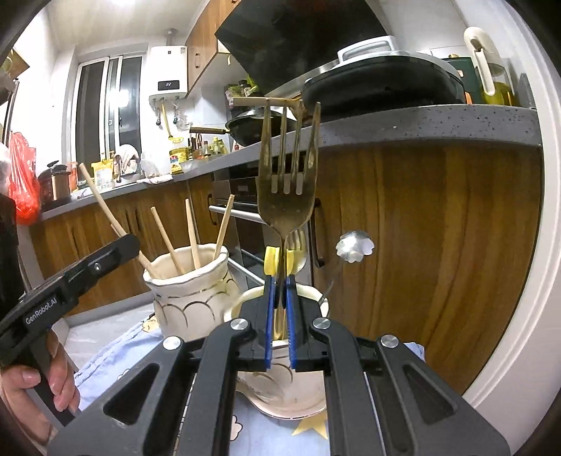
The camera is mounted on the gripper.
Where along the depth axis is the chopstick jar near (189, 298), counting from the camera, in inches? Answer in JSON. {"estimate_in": 6}
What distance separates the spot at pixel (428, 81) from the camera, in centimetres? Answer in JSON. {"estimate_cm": 18}
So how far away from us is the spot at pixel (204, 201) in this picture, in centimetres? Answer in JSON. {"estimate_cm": 106}
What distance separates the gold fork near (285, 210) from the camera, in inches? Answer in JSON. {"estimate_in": 5}
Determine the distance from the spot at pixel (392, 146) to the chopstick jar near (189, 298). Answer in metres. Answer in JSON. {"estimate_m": 0.32}
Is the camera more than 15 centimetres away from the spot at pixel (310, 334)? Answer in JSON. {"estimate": false}
